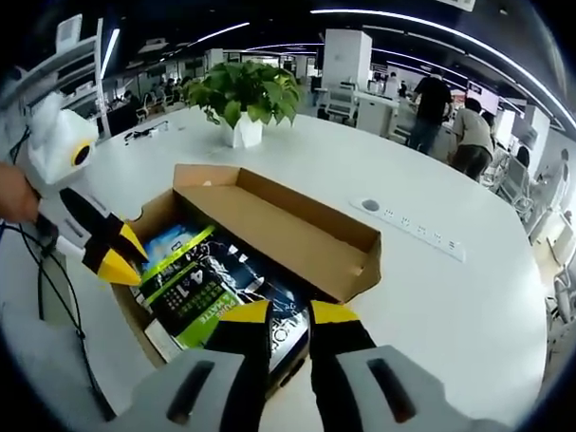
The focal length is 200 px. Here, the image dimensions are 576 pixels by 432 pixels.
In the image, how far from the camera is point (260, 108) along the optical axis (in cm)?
49.9

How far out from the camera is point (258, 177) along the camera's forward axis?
0.378 meters

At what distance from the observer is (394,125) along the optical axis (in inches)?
98.34

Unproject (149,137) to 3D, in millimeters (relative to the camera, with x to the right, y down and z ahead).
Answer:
(-738, -418, 818)

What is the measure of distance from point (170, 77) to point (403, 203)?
696.6 cm

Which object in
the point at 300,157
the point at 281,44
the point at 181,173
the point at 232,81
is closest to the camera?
the point at 181,173

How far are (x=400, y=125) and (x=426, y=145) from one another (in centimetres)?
54.0

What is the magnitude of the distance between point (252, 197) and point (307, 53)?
6300mm

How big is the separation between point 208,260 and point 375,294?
227mm

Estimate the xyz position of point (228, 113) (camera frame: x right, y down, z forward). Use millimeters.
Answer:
(-153, -262, 448)

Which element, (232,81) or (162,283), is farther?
(232,81)

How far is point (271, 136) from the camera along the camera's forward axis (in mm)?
725

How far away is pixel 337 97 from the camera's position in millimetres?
2709

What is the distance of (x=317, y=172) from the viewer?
0.511 m

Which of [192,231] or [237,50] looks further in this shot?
[237,50]

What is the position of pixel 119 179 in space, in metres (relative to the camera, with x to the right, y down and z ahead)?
(-0.567, -0.119, 0.486)

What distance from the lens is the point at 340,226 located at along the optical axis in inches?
12.13

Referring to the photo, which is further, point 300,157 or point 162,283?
point 300,157

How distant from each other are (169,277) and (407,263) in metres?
0.351

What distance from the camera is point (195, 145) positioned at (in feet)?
2.157

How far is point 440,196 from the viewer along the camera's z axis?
46.7cm

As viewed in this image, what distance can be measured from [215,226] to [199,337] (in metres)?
0.133

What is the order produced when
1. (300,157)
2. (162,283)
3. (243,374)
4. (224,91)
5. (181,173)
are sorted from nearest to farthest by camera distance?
(243,374) < (162,283) < (181,173) < (224,91) < (300,157)
